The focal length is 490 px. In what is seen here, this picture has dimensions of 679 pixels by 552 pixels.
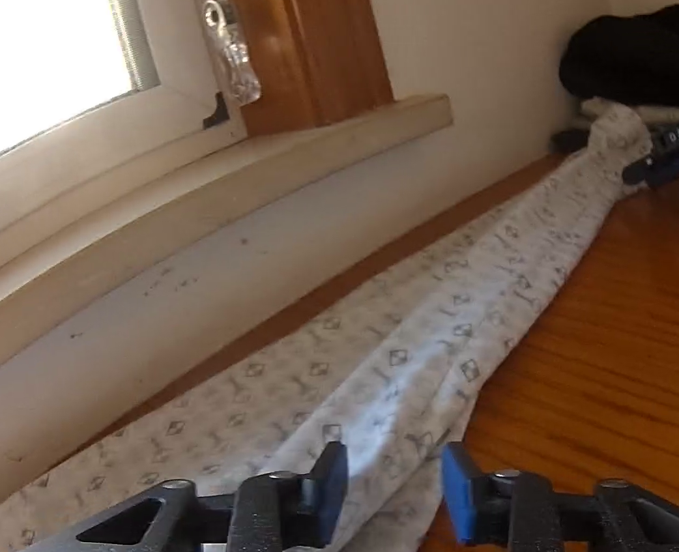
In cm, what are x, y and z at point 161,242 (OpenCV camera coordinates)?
(-9.5, -2.0, 25.1)

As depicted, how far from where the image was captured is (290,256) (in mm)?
352

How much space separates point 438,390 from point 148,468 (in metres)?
0.149

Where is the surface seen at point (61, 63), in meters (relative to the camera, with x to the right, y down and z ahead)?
(-0.230, -0.179, 0.328)

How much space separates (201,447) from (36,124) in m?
0.289

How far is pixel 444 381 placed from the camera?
0.708 feet

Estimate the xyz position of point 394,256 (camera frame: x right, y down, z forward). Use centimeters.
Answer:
(4.3, -1.5, 38.4)

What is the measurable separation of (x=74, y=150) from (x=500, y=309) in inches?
12.67

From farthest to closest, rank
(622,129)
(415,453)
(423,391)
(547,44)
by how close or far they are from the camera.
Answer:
1. (547,44)
2. (622,129)
3. (423,391)
4. (415,453)

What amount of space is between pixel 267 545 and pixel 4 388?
0.252m

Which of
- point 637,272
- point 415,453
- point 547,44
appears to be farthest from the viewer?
point 547,44

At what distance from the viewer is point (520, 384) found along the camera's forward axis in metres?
0.215

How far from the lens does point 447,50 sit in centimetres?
40.0

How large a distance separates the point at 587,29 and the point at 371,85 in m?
0.324

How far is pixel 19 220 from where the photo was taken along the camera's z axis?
12.07 inches

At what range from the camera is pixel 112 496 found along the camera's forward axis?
0.681 feet

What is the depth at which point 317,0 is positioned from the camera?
1.032ft

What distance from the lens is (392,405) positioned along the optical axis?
200mm

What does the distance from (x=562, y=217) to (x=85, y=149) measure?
364mm

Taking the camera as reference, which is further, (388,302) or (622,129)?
(622,129)

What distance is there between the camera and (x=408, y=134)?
0.353 metres

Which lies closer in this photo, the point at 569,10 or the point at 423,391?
the point at 423,391

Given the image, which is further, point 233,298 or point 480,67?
point 480,67
